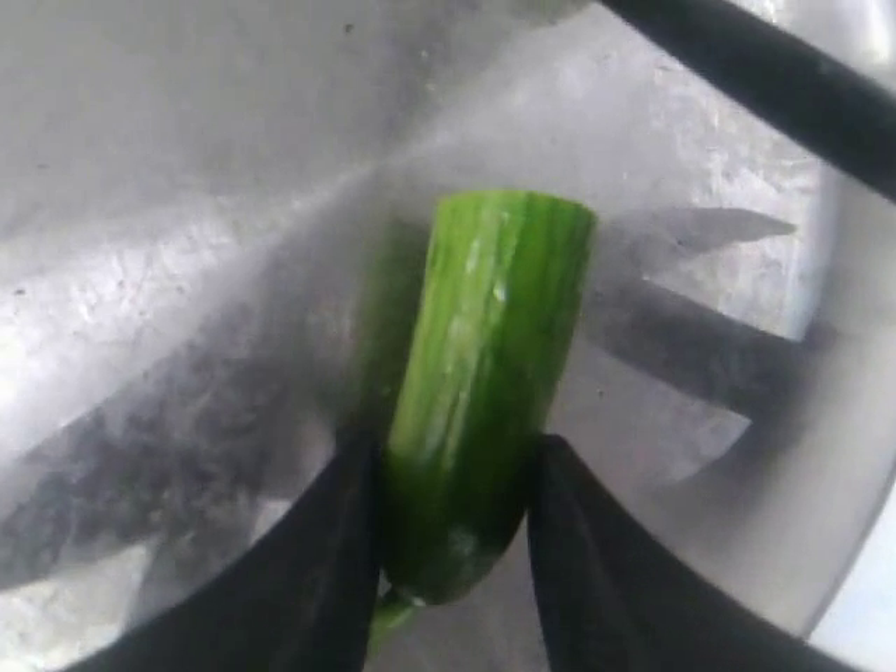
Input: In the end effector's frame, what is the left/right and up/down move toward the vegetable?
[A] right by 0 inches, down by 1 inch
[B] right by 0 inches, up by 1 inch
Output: B
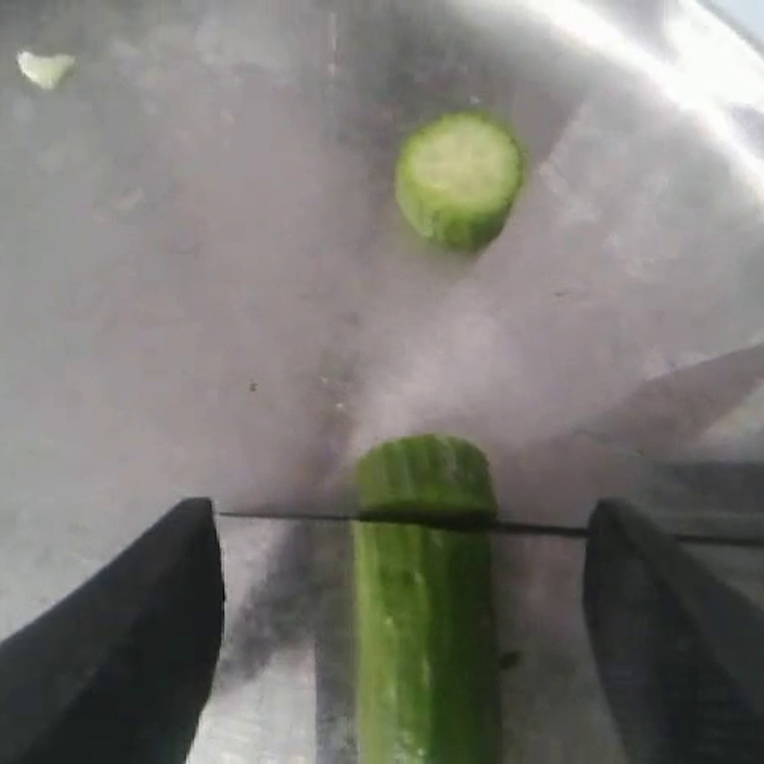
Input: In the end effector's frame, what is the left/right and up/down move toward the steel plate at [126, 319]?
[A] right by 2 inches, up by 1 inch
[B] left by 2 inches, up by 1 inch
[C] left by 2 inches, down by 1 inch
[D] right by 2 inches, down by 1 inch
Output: B
